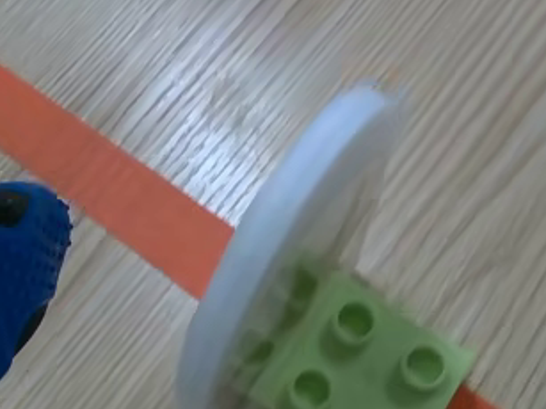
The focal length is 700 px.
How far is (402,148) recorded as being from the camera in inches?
6.80

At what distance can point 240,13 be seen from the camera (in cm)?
19.5

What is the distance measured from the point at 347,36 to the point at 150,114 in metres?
0.057

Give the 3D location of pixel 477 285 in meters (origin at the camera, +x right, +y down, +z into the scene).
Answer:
(0.046, 0.018, 0.158)

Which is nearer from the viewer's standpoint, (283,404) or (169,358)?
(283,404)

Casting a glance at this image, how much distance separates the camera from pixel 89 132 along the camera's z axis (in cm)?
18.9

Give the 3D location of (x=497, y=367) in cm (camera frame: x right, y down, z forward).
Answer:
(4.9, 3.5, 15.1)

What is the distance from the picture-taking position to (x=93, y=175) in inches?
7.26

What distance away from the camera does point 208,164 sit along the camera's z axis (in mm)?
181

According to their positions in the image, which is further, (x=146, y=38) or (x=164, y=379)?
(x=146, y=38)

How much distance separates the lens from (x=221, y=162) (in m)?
0.180

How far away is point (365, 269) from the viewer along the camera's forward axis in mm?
164

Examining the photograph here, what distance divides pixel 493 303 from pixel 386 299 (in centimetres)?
2.4

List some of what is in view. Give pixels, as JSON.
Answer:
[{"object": "card", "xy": [294, 251]}]

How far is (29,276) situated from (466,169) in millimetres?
108

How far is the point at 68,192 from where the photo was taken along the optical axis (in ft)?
0.603

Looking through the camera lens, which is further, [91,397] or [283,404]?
[91,397]
